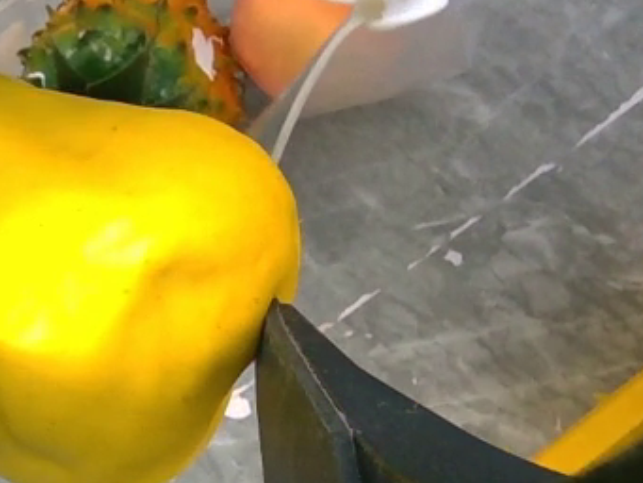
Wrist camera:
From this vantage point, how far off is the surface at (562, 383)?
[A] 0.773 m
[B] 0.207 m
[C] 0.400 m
C
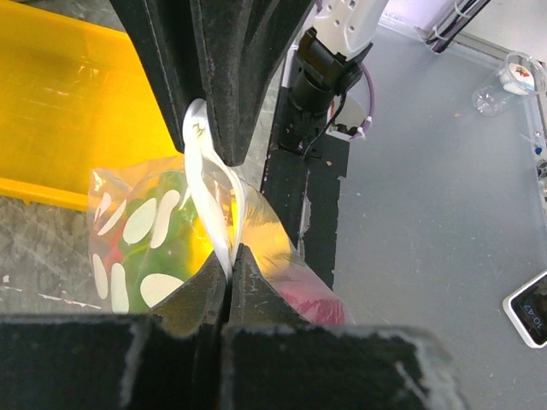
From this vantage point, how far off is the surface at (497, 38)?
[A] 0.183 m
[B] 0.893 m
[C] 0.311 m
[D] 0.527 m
B
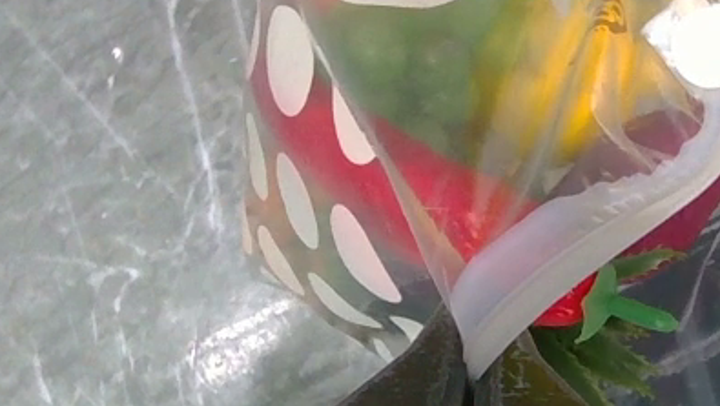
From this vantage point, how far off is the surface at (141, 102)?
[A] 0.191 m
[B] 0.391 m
B
